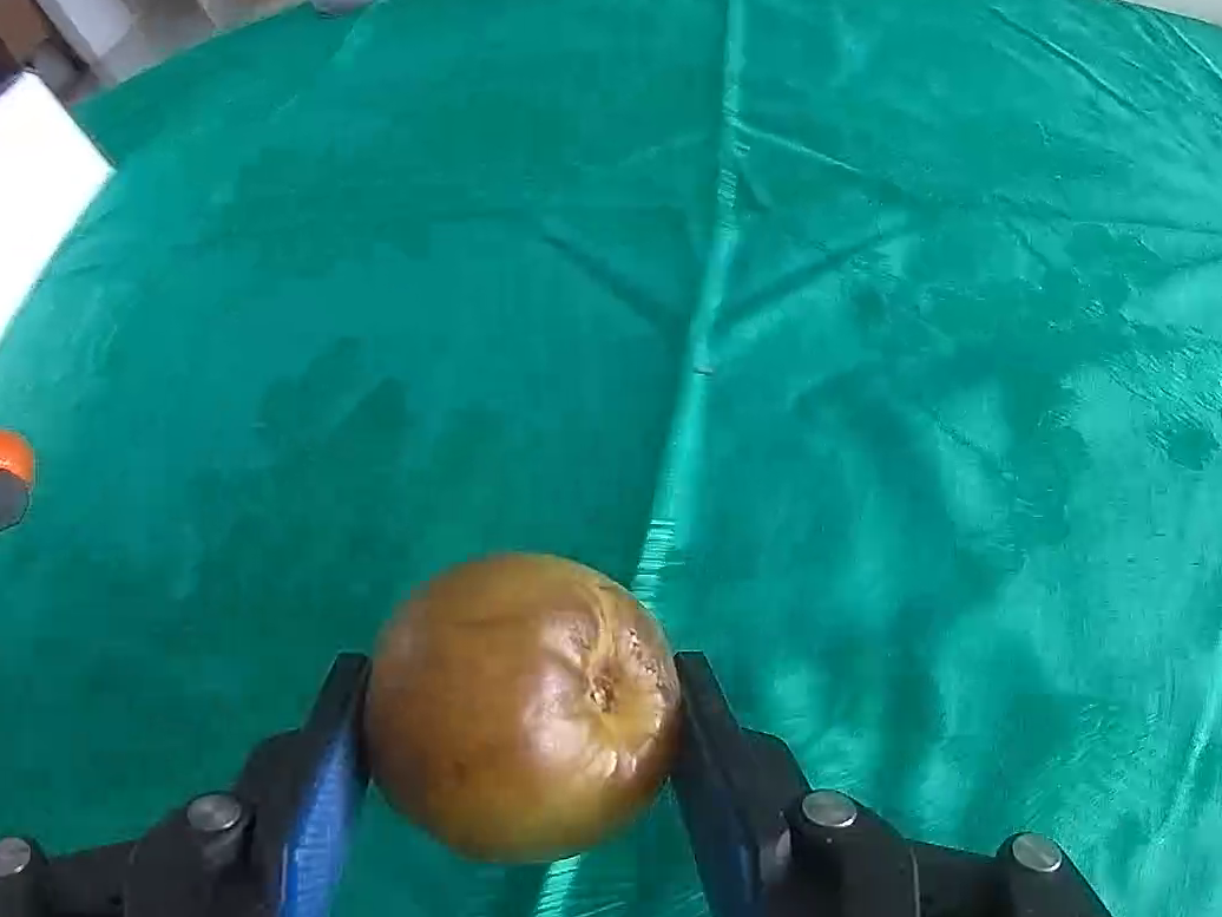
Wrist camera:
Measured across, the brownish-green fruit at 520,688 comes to 4cm.
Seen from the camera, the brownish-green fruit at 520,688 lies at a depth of 8cm.
